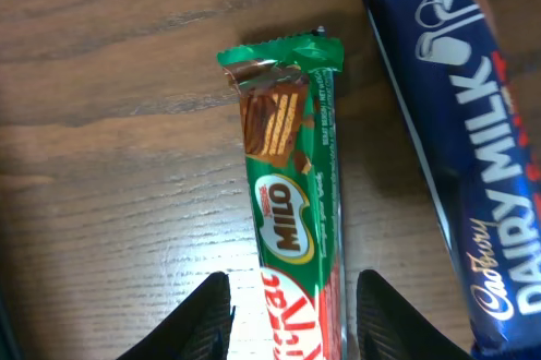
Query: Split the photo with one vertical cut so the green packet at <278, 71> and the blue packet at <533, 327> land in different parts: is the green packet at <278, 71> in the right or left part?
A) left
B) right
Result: A
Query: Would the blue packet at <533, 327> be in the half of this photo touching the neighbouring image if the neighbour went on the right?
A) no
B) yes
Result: B
